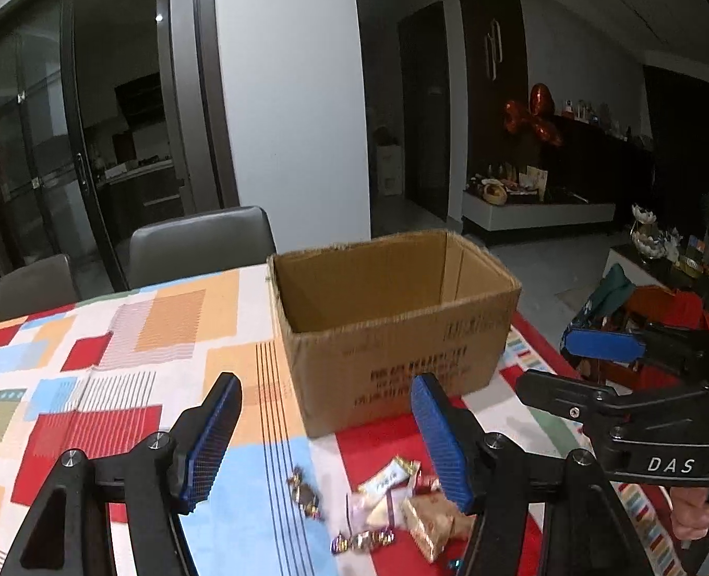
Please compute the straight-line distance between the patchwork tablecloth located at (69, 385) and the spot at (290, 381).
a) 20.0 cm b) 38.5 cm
b
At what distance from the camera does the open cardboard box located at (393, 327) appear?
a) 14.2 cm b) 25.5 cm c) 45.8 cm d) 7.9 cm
b
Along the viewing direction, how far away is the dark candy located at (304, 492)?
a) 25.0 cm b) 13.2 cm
a
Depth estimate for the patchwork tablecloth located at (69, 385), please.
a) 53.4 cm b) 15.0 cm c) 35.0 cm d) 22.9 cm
c
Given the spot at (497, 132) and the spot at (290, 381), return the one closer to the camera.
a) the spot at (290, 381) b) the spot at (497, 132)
a
